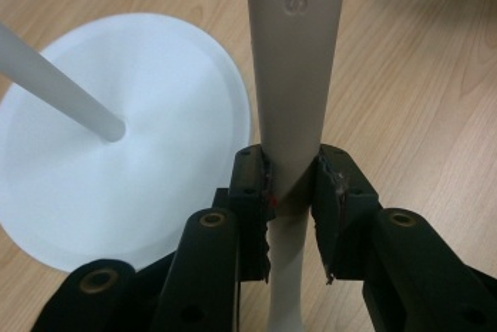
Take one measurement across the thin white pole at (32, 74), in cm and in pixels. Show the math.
True size ≈ 1.8 cm
Edge pixels: (23, 86), (45, 59)
Size in pixels = √((45 − 23)² + (86 − 59)²) = 35 px
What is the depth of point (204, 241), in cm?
6.5
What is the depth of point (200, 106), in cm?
23.5
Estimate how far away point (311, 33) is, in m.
0.07
